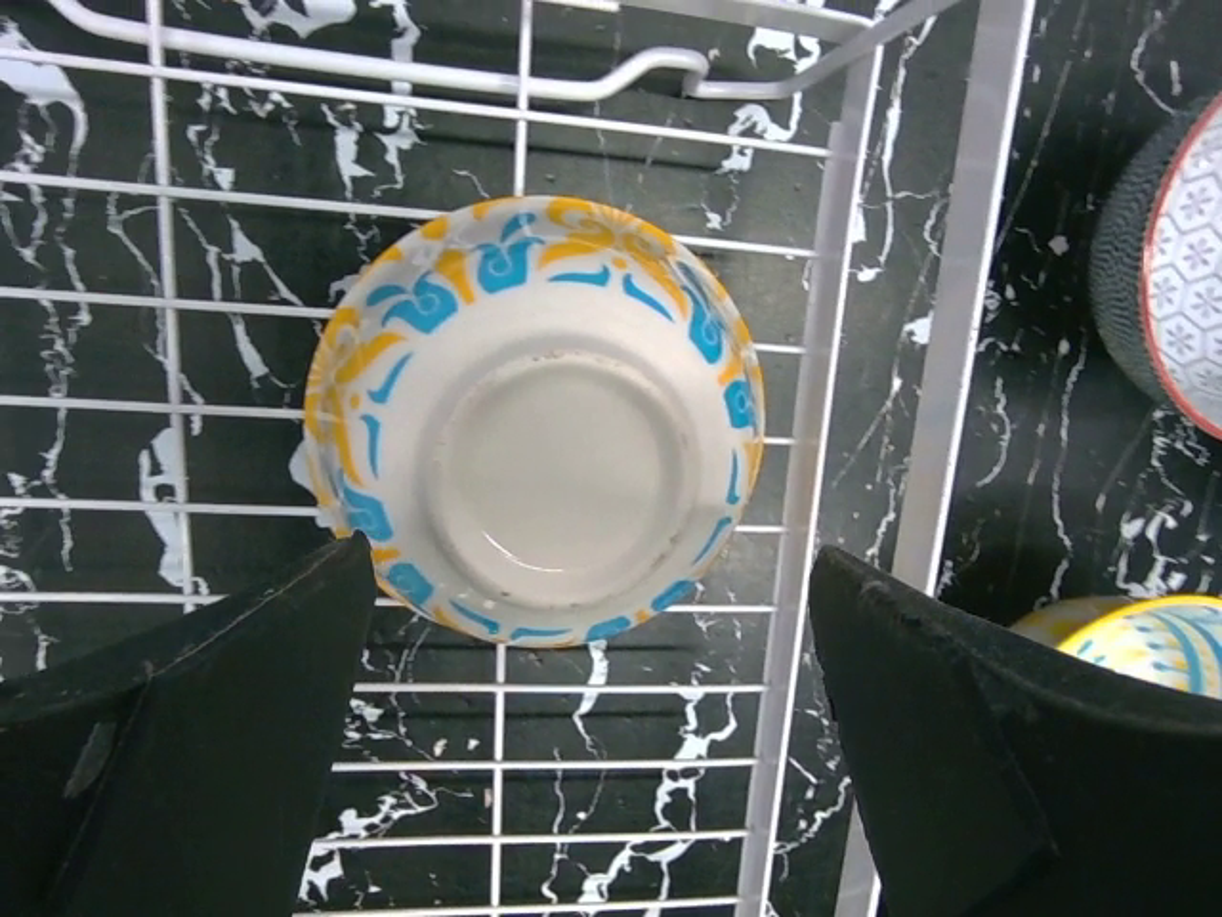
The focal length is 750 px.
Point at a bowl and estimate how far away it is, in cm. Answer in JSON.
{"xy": [537, 386], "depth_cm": 14.6}
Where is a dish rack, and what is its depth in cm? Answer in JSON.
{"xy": [159, 56], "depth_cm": 20.4}
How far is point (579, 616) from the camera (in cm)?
16.4
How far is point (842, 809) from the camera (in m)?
0.304
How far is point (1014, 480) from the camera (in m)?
0.278
